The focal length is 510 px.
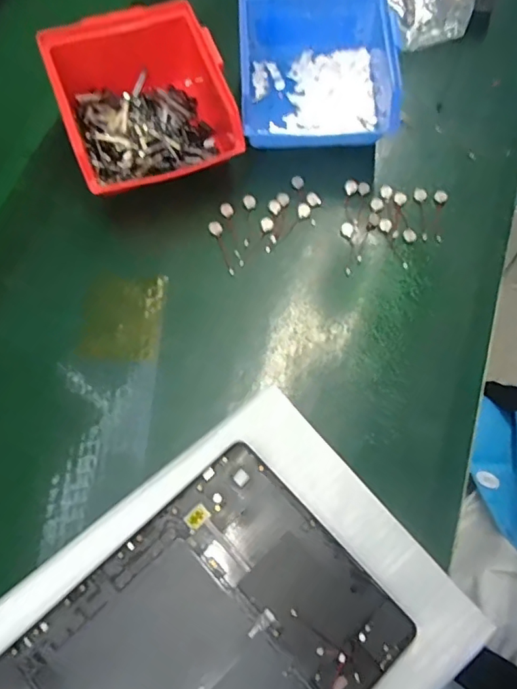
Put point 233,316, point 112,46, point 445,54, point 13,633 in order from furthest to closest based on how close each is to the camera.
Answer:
point 445,54 → point 112,46 → point 233,316 → point 13,633

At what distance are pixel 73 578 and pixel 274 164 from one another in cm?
34.5

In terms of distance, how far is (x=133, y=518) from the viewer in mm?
316

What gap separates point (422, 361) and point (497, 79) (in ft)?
0.975

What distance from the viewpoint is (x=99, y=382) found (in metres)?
0.355

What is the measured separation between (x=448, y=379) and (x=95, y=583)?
267 mm

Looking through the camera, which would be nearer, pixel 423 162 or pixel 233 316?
pixel 233 316

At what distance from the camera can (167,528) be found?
31.3 centimetres

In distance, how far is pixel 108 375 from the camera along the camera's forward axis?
1.173 ft

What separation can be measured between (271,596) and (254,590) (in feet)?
0.034

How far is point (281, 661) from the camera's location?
28.5 cm

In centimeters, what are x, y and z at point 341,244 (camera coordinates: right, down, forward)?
(6.6, -7.8, 40.3)

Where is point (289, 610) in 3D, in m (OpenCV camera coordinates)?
(0.018, 0.159, 0.296)

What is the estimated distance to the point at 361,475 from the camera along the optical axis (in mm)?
330

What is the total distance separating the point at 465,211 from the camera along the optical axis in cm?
42.0

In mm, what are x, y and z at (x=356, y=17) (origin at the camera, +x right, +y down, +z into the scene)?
(83, -277, 445)

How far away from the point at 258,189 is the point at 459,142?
0.182m

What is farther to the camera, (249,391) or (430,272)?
(430,272)

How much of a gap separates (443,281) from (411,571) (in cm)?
21.2

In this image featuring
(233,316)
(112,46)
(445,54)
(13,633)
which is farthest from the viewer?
(445,54)

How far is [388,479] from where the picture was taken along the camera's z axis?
329 millimetres

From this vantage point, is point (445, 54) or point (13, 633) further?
point (445, 54)

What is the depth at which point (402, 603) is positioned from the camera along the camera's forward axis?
0.963 ft
